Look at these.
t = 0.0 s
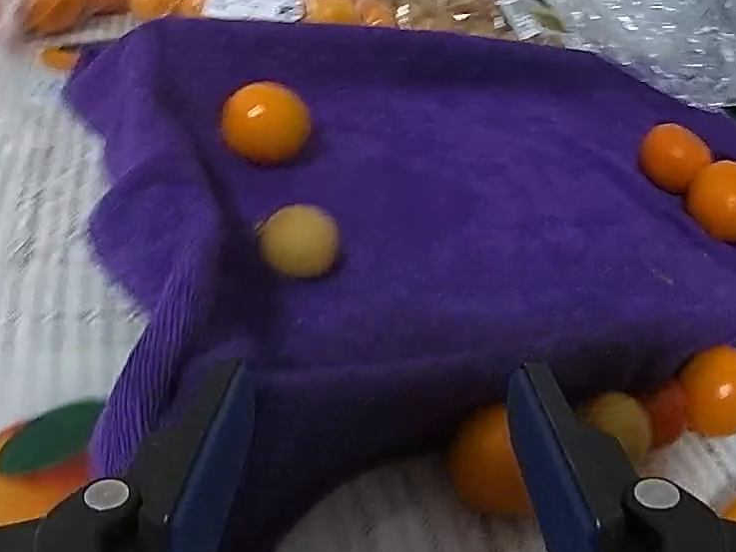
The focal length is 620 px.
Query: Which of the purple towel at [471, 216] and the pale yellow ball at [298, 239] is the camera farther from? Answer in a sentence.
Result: The purple towel is further.
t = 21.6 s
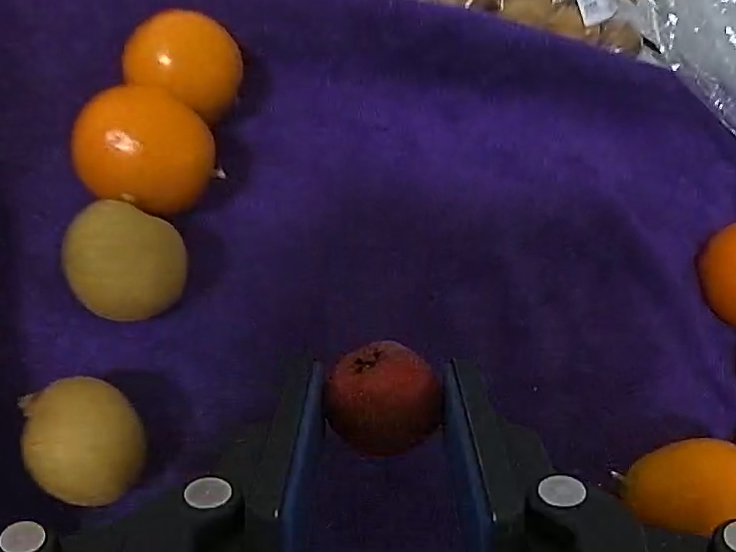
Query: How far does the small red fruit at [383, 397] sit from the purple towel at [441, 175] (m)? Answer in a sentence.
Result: That's roughly 0.100 m.
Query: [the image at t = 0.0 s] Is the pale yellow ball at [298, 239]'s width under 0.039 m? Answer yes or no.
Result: yes
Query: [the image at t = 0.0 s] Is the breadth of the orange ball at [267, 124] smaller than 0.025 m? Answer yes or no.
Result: no
